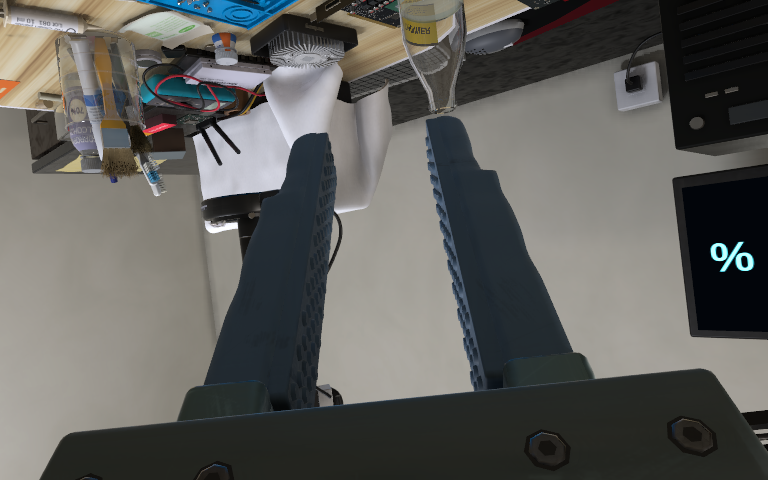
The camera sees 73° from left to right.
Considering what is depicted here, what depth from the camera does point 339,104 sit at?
0.855 meters

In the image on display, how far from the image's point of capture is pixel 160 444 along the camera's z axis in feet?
0.207

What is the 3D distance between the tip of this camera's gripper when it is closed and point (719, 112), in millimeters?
609

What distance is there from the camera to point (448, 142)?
0.143 metres

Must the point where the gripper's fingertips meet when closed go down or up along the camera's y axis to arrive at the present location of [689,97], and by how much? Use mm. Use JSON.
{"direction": "up", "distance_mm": 144}

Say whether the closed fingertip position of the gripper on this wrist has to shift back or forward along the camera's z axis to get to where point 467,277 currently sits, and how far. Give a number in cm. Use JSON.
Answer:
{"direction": "back", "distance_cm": 6.9}

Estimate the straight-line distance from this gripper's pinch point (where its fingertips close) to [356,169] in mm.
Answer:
725

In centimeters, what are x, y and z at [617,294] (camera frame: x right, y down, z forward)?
(53.3, 12.4, 119.3)

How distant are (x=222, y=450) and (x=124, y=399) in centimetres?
233.0

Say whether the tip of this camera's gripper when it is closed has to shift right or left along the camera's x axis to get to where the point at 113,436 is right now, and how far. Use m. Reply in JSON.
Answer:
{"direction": "left", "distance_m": 0.032}

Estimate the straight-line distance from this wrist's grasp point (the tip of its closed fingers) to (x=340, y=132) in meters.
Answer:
0.705

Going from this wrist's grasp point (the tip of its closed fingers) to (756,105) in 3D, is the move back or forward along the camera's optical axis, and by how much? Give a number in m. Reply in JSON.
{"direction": "forward", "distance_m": 0.422}

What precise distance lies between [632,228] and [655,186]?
102 mm

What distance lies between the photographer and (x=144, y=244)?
85.85 inches

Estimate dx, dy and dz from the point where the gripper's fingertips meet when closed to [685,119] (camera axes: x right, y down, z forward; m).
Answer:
(0.369, -0.118, 0.471)

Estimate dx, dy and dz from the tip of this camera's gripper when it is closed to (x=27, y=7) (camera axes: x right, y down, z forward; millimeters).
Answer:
(-358, -205, 361)

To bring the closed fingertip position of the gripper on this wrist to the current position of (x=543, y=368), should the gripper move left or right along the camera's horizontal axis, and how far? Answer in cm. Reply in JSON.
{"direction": "right", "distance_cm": 2.4}

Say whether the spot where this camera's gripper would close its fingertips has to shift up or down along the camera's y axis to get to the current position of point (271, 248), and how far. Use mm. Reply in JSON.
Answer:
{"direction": "down", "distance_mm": 30}

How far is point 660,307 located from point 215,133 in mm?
993

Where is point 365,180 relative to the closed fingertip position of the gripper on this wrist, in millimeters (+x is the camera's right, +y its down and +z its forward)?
(-30, -73, 724)
